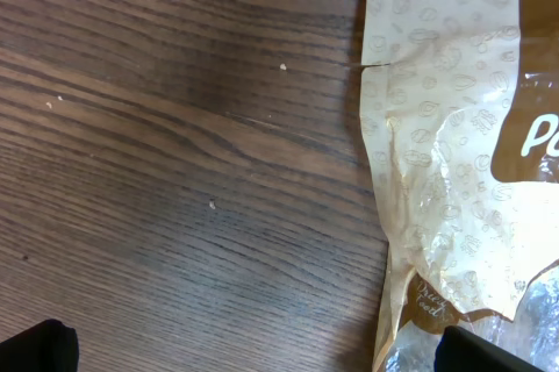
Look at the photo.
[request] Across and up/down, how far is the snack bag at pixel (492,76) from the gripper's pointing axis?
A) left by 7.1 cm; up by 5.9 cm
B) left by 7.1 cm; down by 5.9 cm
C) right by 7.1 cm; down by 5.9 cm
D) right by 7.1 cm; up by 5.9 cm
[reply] D)
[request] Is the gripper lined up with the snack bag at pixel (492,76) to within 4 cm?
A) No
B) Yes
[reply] A)
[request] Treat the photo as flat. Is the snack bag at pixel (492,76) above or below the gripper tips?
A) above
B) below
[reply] A)
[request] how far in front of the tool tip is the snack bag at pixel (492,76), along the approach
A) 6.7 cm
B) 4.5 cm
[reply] B)
